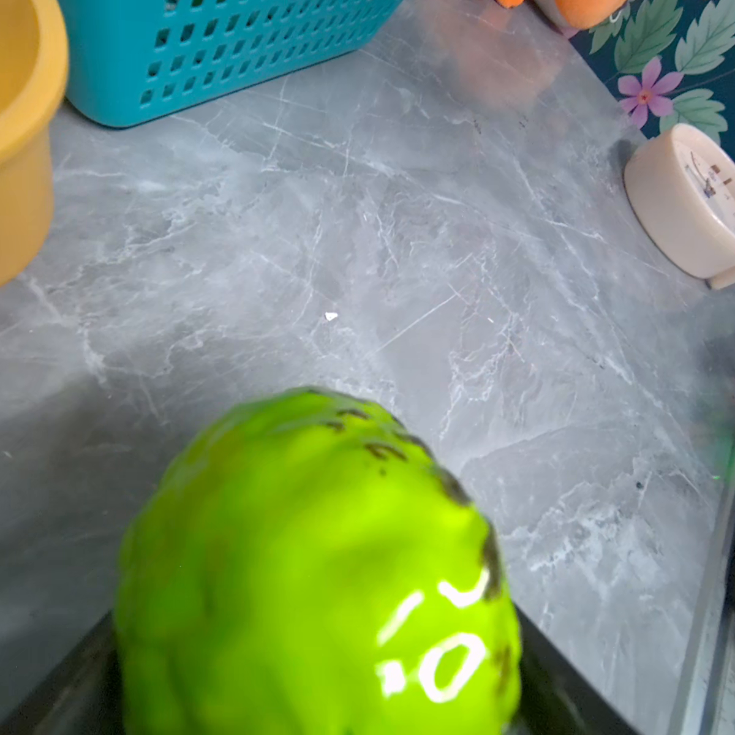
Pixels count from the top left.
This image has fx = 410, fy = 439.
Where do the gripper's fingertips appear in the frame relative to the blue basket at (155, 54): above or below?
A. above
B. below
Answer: B. below
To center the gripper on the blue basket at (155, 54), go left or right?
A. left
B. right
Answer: A. left
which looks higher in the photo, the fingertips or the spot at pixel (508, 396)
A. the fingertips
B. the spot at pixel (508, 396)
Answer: B. the spot at pixel (508, 396)
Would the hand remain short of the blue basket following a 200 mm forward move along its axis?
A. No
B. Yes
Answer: A. No
